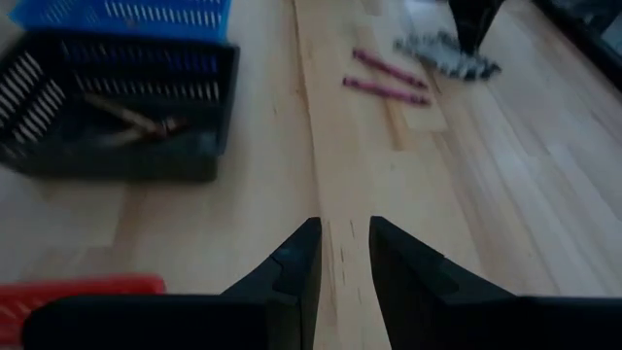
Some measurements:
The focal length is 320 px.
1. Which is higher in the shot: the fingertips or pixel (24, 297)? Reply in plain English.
The fingertips are higher in the shot.
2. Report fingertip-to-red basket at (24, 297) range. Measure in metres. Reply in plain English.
The red basket lies roughly 0.138 meters from the fingertips.
